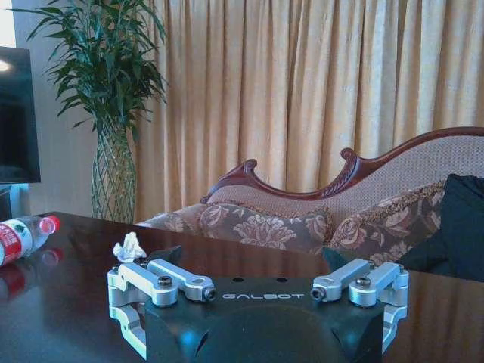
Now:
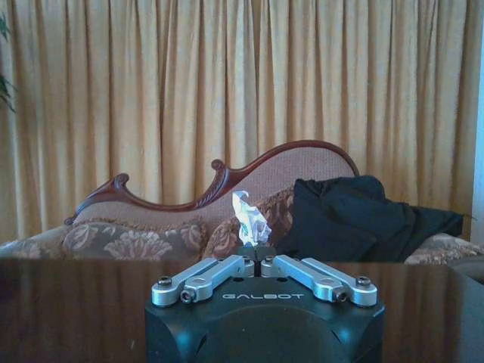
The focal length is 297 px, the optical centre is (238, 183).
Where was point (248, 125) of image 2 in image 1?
[384, 109]
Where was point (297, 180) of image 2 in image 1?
[450, 175]
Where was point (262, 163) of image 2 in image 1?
[401, 153]
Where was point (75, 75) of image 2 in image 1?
[213, 67]
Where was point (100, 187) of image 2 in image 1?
[231, 171]
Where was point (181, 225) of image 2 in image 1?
[306, 214]
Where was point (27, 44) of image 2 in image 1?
[177, 44]
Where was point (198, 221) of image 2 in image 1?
[324, 211]
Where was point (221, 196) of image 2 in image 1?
[349, 187]
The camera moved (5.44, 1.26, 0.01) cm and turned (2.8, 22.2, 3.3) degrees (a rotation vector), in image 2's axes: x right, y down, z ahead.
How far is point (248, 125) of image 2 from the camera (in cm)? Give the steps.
In image 1: (384, 109)
Lens distortion: small
Without the rotation = (384, 109) rotated by (-2.8, -22.2, -3.3) degrees = (254, 127)
Disparity in x = 254 - 248 = 6 px, too small to triangulate
Depth ~ 215.4 cm
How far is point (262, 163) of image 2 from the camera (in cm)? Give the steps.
In image 1: (401, 153)
Lens distortion: small
Without the rotation = (401, 153) rotated by (-2.8, -22.2, -3.3) degrees = (271, 165)
Disparity in x = 271 - 262 = 9 px, too small to triangulate
Depth ~ 167.4 cm
